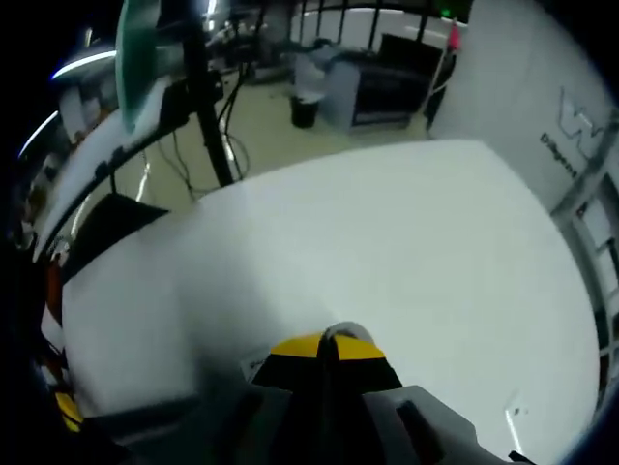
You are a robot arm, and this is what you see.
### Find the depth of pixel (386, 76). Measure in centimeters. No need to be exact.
128

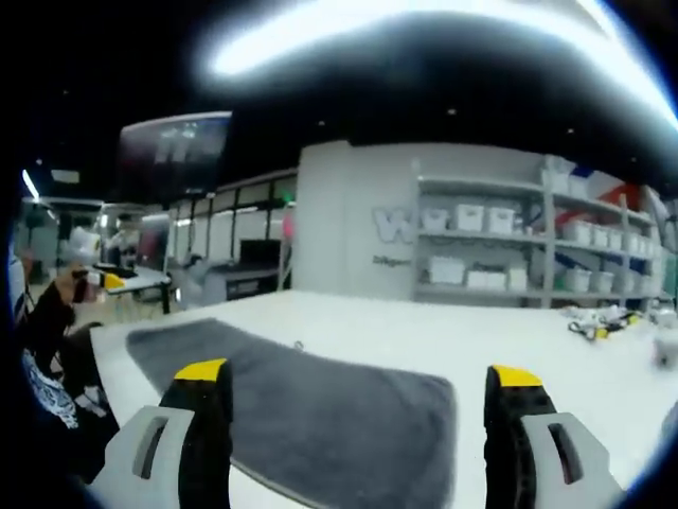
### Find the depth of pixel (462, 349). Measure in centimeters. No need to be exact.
52

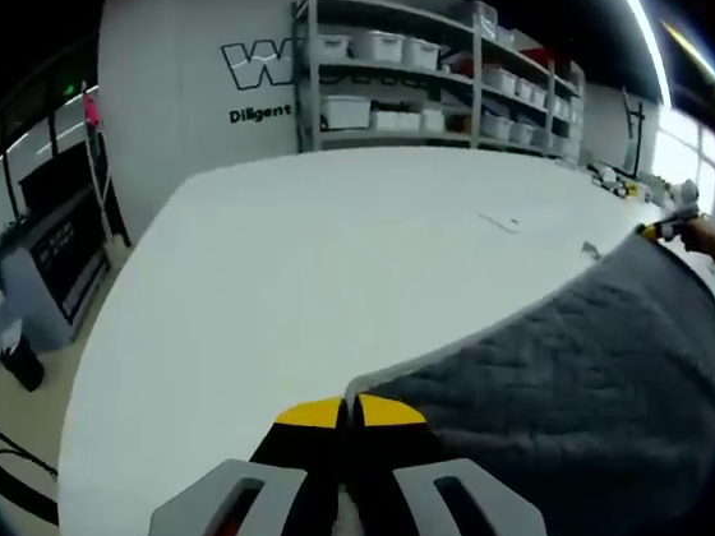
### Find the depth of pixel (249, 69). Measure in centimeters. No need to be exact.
169

